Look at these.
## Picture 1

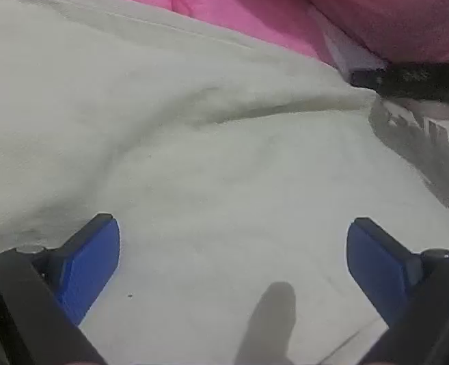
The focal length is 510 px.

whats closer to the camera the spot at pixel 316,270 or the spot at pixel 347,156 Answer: The spot at pixel 316,270.
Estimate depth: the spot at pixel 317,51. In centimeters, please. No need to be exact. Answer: 35 centimeters.
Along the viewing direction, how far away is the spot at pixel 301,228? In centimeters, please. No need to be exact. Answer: 21 centimeters.
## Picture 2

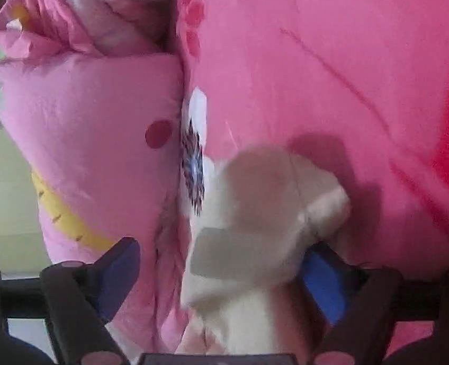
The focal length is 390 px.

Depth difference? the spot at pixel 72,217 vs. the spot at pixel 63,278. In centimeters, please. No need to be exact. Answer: 43 centimeters.
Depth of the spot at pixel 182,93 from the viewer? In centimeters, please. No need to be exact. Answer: 50 centimeters.
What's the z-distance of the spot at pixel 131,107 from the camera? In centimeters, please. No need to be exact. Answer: 48 centimeters.
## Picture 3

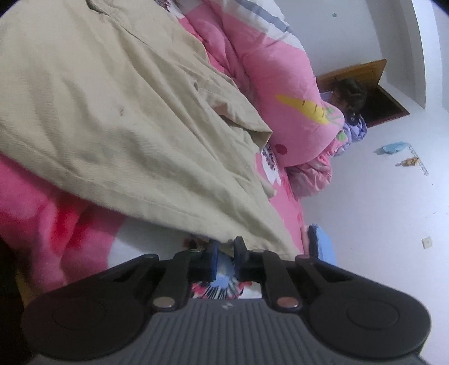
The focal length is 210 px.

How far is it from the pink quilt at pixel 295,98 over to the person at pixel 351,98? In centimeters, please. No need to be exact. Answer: 65 centimeters.
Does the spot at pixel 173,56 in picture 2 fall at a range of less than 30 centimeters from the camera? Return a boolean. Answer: False
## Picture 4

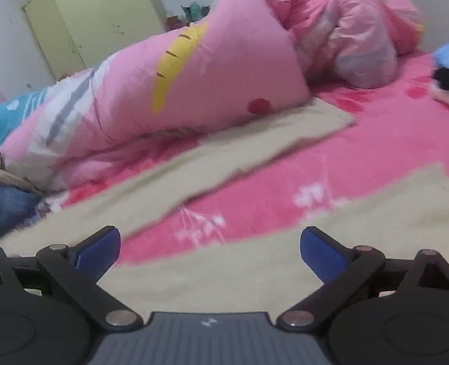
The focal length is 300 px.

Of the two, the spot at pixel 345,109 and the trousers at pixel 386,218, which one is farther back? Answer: The spot at pixel 345,109.
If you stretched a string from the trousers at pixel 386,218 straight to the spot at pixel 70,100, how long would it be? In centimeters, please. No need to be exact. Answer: 65 centimeters.
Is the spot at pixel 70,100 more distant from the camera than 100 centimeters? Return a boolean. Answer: False
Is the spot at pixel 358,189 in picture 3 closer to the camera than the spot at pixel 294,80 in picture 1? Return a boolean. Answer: False
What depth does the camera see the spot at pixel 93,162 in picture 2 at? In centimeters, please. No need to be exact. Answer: 48 centimeters.
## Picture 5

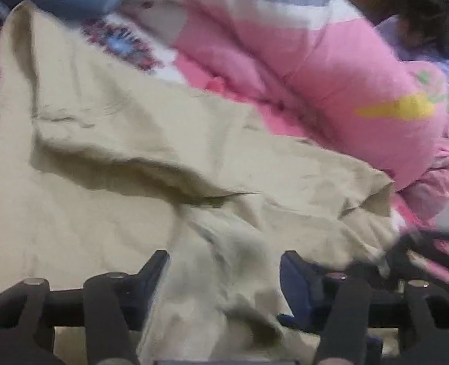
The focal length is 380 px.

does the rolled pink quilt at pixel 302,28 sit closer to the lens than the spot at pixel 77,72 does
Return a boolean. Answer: False
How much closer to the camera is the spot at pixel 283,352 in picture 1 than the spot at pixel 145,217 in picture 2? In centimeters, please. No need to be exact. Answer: 41 centimeters.
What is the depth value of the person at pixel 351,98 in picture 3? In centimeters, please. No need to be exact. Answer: 90 centimeters.
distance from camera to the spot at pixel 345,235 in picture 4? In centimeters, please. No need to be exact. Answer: 24 centimeters.
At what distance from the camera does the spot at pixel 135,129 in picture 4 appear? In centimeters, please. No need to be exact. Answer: 58 centimeters.
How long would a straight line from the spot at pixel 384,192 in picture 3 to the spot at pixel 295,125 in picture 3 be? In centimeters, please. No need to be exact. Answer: 140 centimeters.
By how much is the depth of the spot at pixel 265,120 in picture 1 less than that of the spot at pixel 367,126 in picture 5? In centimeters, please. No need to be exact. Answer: 45 centimeters.
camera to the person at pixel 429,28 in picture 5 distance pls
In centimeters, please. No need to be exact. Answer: 103 centimeters.
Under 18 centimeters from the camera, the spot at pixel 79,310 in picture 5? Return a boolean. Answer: True
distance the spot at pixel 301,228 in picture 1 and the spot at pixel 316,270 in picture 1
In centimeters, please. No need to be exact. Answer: 2 centimeters.
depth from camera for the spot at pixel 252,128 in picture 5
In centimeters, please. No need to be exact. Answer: 50 centimeters.
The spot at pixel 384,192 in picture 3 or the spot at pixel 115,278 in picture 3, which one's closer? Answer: The spot at pixel 115,278 in picture 3.
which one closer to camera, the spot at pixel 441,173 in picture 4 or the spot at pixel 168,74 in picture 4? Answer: The spot at pixel 441,173 in picture 4.
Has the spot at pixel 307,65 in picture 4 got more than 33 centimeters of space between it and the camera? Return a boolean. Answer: True
